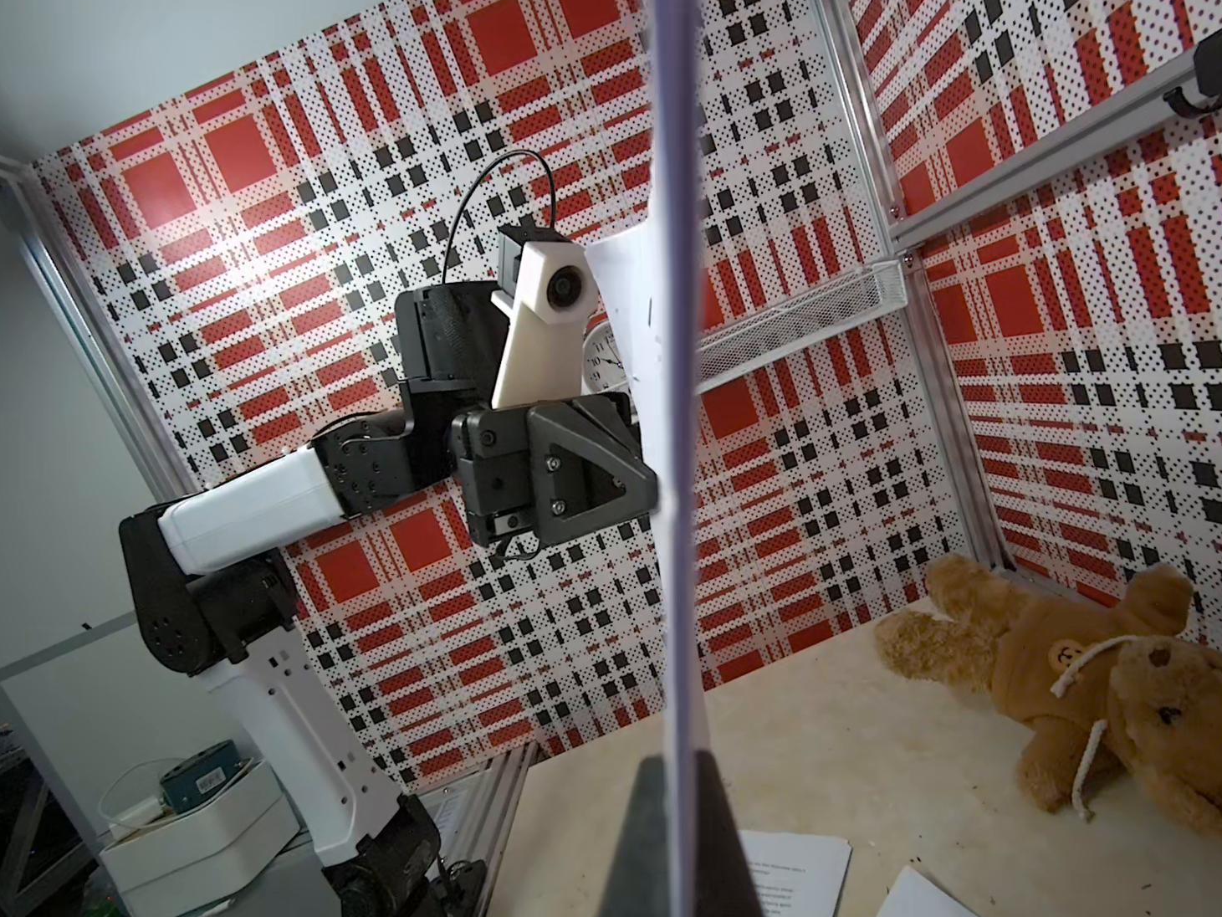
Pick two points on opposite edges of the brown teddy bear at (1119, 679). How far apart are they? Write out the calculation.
Actual span ≈ 19.5 cm
Edge pixels: (1020, 785), (1188, 607)
Apparent span = sqrt((1188 - 1020)^2 + (785 - 607)^2) = 245 px
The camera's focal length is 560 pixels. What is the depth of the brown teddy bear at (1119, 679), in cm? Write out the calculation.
Distance from the camera = focal length * actual span / apparent span = 560 * 19.5 / 245 = 44.6 cm
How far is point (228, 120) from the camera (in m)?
0.706
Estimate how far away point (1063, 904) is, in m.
0.385
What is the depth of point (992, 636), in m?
0.548
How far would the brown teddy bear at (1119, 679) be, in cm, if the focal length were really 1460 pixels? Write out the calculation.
Distance from the camera = focal length * actual span / apparent span = 1460 * 19.5 / 245 = 116.2 cm
